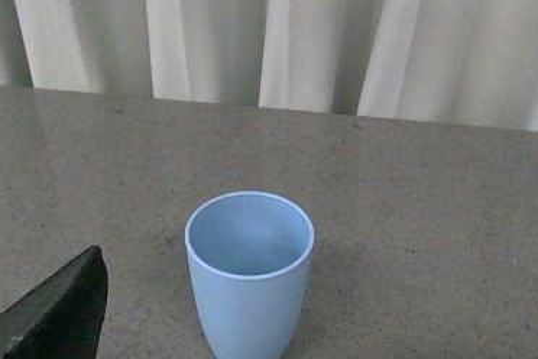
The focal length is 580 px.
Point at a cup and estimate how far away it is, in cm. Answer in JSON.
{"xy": [249, 239], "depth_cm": 39.3}
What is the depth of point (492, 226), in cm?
52.0
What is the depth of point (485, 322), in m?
0.427
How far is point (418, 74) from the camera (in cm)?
64.3
